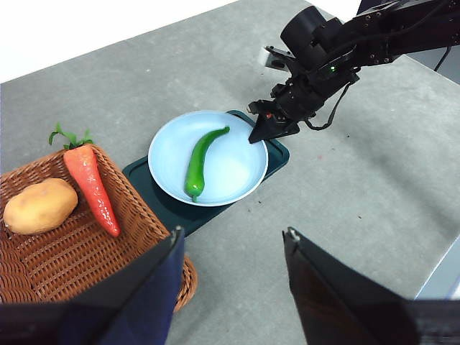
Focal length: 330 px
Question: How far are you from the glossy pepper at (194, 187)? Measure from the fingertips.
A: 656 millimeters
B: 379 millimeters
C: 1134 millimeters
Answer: B

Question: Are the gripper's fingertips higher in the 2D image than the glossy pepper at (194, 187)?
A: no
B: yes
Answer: A

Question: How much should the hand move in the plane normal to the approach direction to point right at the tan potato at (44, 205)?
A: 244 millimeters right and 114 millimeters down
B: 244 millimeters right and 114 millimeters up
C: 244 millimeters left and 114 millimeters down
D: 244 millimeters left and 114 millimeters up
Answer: C

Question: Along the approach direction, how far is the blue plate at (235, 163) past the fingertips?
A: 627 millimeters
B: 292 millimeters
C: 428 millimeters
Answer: C

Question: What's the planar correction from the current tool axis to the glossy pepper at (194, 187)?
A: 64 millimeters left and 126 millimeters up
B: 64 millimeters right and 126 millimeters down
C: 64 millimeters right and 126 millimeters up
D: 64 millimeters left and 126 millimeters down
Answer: D

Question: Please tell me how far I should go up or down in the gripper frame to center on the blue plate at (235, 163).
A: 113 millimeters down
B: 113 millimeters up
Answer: A

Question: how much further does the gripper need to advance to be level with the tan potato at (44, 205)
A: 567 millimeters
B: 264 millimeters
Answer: B

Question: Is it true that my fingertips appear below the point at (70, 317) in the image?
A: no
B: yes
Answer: A

